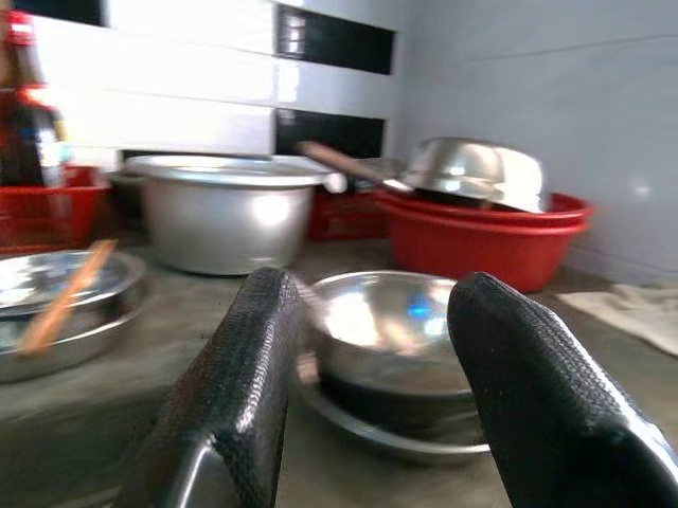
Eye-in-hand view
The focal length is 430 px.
[request] please estimate depth for the surface at [362, 372]
In metres, please.
[reply] ~0.241 meters
[request] Need the camera-distance difference: the surface at [221, 176] minus the surface at [566, 379]. In metres, please.
[reply] ~0.373 meters
[request] Which sits closer to the camera, the surface at [412, 468] or the surface at [246, 103], in this frame?
[reply] the surface at [412, 468]
[request] What's the spatial distance between the surface at [566, 379] and the surface at [221, 176] in metres?
[reply] ~0.413 meters
[request] Estimate how far from the lens the surface at [408, 192] is. In metres, please.
[reply] ~0.503 meters
[request] Give the depth of the surface at [130, 357] relative to the camera. In metres, please.
[reply] ~0.322 meters
